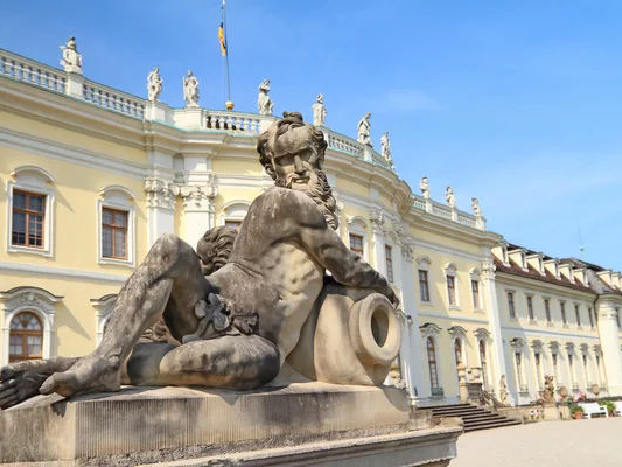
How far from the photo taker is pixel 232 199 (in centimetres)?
2145

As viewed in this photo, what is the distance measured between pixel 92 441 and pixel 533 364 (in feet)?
125

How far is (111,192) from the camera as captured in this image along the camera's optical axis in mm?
19226

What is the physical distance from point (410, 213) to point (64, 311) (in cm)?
1689

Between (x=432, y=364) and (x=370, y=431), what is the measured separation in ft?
89.1

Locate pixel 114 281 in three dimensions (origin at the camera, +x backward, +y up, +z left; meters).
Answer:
(-18.55, -1.29, 5.23)

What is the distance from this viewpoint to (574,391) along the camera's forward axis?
4131 cm

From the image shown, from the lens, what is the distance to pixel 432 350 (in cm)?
3006

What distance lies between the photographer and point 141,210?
19.9 metres

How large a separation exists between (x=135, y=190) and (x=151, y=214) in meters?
0.79

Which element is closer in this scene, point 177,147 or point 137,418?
point 137,418

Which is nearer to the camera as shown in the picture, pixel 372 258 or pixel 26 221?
pixel 26 221

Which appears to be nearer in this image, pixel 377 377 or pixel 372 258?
pixel 377 377

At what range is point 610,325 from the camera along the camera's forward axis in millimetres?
46385

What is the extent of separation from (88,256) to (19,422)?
16355mm

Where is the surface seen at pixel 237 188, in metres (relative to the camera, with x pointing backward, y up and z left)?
(-21.62, 1.40, 2.29)

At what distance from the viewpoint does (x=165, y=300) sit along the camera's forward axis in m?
2.86

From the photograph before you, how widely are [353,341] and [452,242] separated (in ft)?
100

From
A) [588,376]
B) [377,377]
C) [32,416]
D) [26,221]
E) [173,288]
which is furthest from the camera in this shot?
[588,376]

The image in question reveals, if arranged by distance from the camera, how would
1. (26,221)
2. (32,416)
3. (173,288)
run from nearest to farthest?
1. (32,416)
2. (173,288)
3. (26,221)

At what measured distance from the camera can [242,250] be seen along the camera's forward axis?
136 inches

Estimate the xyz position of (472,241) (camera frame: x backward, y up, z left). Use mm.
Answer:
(-34529, -377, -8008)

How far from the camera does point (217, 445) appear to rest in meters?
2.73
